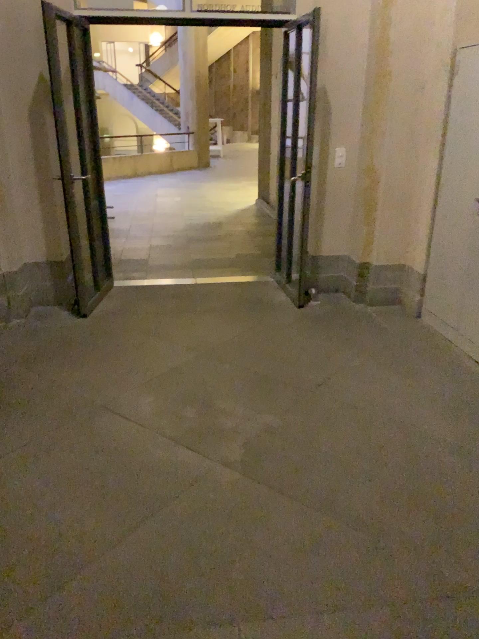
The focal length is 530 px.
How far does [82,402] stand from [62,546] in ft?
3.43

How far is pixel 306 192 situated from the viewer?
4.53 metres

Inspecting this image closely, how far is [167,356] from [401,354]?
5.01 ft

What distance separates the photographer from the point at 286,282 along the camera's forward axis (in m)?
4.85

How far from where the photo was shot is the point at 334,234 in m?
4.47

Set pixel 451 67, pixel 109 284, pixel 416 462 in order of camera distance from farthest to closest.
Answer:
pixel 109 284, pixel 451 67, pixel 416 462

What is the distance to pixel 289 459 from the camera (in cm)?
245

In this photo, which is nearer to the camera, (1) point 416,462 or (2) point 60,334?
(1) point 416,462

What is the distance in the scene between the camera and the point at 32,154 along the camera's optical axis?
4137mm

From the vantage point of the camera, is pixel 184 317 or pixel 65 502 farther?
pixel 184 317

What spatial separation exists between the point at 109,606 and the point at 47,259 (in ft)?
10.2

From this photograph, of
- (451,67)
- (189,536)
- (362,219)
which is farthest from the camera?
(362,219)

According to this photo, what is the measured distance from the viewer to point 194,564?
188 cm

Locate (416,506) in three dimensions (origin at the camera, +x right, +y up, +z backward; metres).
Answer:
(0.72, -0.79, -2.15)

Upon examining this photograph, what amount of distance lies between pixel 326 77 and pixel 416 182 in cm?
108

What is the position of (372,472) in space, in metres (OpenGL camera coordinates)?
(0.59, -0.71, -2.36)

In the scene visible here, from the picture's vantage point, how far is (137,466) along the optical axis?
2.39 m

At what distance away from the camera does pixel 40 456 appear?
8.00 feet

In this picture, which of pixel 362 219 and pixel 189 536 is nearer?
pixel 189 536

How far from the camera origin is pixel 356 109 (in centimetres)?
401

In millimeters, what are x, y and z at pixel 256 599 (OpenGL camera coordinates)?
(61, -940, -1745)

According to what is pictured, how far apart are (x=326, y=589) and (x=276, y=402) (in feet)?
4.03

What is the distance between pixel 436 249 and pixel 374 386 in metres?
1.30
